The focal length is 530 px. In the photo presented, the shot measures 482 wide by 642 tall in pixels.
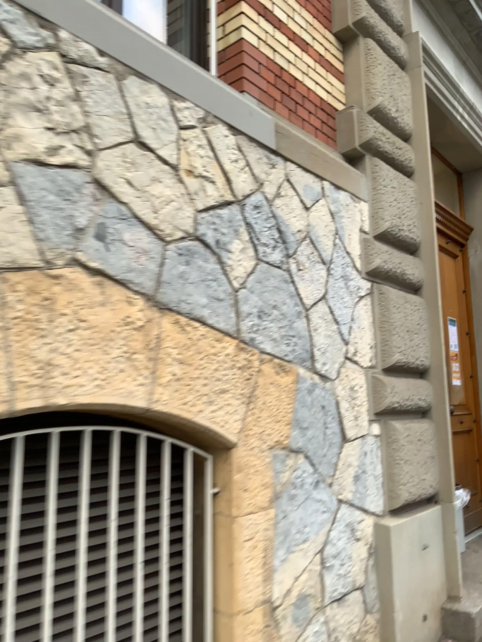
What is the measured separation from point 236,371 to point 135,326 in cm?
51

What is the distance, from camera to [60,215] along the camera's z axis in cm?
162

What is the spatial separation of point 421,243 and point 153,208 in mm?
2063

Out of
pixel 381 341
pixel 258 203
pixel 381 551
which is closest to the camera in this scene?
pixel 258 203

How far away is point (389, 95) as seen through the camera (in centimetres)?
347

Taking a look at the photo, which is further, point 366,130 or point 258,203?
point 366,130

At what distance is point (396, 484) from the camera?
289 cm

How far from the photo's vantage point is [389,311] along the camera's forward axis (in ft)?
10.0

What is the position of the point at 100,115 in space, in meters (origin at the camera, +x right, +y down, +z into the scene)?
(-0.46, -0.66, 1.77)

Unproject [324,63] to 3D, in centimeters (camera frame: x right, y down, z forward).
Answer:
(51, -152, 322)

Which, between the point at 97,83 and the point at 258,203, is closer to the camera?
the point at 97,83

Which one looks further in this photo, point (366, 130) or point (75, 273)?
point (366, 130)

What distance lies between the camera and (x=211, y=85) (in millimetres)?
2289

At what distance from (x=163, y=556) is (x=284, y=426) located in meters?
0.75

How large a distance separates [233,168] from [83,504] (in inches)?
56.5

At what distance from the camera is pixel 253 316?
2250 millimetres

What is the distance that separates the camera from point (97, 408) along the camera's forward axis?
1.68 m

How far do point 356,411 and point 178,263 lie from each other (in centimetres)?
137

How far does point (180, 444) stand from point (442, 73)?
11.6 ft

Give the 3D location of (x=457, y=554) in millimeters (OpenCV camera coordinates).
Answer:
(1294, 1434, 3184)

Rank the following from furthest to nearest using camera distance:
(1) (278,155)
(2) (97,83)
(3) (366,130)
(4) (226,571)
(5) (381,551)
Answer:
1. (3) (366,130)
2. (5) (381,551)
3. (1) (278,155)
4. (4) (226,571)
5. (2) (97,83)

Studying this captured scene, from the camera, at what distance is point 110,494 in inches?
67.7

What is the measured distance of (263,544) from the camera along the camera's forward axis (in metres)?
2.14
